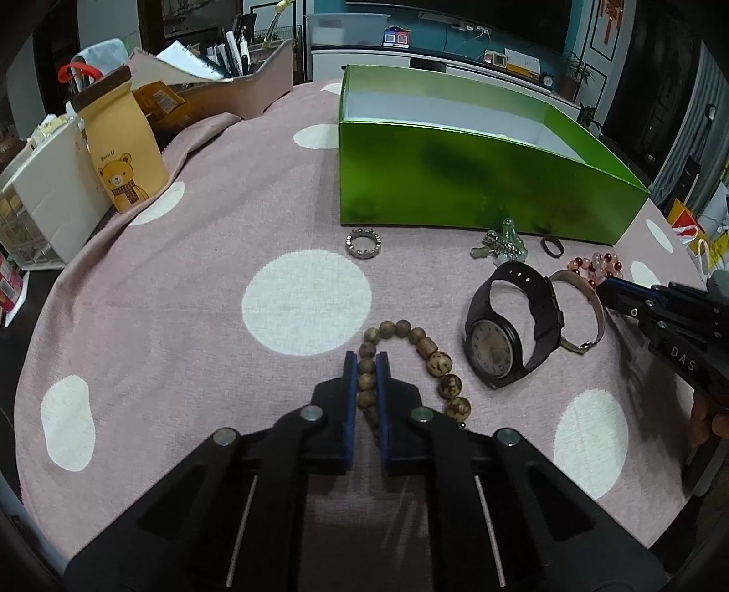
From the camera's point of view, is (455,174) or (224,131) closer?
(455,174)

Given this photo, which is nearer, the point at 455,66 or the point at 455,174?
the point at 455,174

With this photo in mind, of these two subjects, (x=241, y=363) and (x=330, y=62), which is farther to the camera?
(x=330, y=62)

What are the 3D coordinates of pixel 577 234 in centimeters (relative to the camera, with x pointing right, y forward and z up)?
(18.6, 18.9, 4.7)

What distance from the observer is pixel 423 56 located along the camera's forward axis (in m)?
1.254

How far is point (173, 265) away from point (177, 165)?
0.145m

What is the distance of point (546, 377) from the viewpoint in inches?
4.98

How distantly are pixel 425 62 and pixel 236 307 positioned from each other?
195.7 cm

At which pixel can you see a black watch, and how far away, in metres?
(510,328), 0.107 metres

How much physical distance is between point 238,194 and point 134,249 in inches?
3.94

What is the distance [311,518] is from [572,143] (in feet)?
1.366

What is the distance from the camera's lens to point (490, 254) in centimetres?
17.6

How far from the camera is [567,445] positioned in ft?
0.338

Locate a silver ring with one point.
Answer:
(363, 242)

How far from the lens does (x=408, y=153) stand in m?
0.140

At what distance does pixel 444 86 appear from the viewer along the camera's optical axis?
0.849 ft

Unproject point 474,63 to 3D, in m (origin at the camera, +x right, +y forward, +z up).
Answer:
(0.709, 1.265, 1.451)

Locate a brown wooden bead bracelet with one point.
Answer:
[438, 362]

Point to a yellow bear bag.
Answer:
(123, 160)

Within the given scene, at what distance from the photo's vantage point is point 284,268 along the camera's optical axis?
161 mm

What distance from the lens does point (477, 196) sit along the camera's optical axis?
16.4 cm
